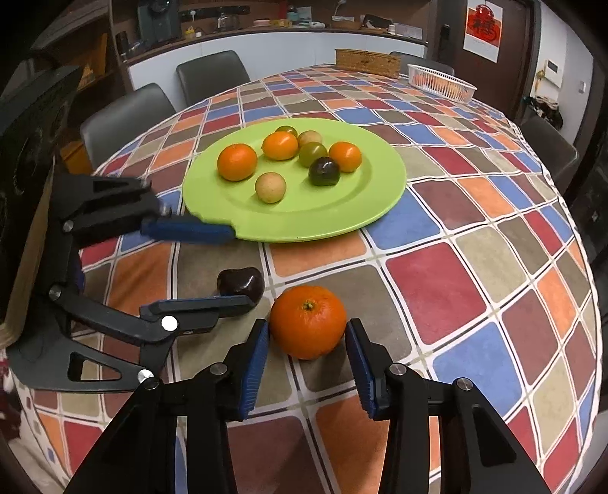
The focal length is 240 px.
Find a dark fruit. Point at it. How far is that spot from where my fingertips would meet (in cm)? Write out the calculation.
Where the fingertips would meet: at (309, 326), depth ≈ 12.9 cm
Dark fruit: at (323, 172), depth ≈ 19.0 cm
Forward = object depth - fingertip depth = 19.0 - 12.9 = 6.1 cm
Right of the fingertips ≈ 1.3 cm
Down from the fingertips ≈ -11.3 cm
Straight-line distance = √(forward² + right² + down²) = √(6.1² + 1.3² + (-11.3)²) = 12.9 cm
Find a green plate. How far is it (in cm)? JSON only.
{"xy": [309, 213], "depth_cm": 17.8}
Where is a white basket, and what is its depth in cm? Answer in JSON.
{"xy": [431, 81], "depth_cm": 53.2}
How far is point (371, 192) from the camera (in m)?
0.187
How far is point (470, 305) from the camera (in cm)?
14.1
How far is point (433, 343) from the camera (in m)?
0.128
